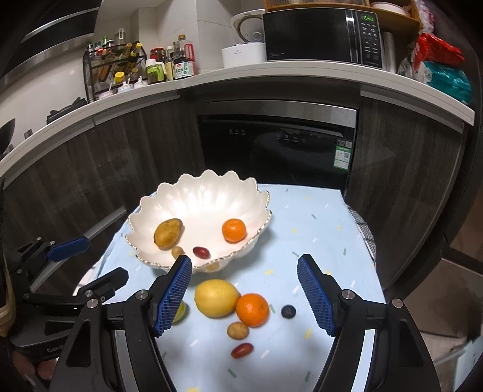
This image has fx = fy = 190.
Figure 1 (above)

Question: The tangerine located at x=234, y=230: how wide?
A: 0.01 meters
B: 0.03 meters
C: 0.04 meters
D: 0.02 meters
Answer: C: 0.04 meters

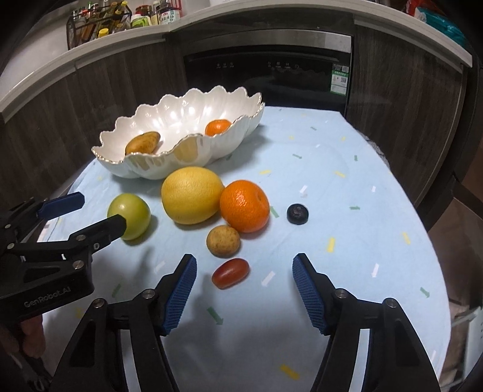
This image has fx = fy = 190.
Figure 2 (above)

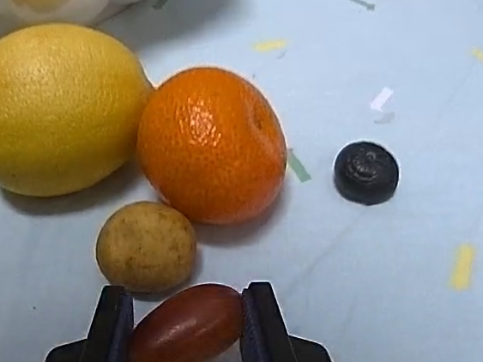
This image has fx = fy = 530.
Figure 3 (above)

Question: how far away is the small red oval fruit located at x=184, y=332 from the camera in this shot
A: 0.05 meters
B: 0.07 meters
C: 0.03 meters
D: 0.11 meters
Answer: D: 0.11 meters

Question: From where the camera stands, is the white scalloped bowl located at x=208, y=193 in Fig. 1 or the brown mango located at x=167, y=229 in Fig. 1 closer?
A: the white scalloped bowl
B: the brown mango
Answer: B: the brown mango

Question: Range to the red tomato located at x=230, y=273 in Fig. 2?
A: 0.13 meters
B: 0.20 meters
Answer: A: 0.13 meters

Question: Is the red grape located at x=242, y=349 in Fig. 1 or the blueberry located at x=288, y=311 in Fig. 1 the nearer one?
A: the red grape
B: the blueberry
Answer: A: the red grape

